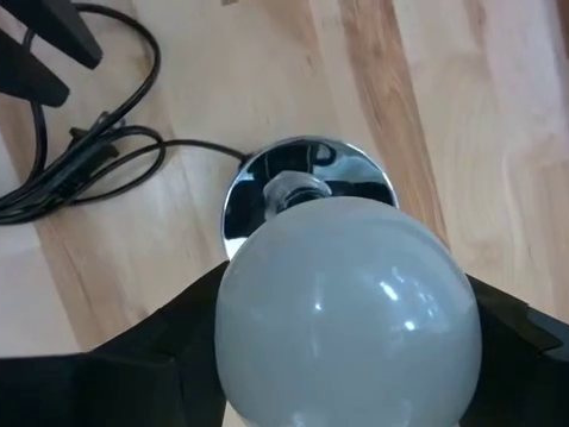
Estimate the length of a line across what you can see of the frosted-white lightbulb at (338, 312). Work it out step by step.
True span ≈ 5.2 cm
Edges: (217, 312), (477, 312)
Span in the image = 477 - 217 = 260 px
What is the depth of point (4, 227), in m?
0.220
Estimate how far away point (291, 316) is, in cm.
7.1
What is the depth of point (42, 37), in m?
0.113
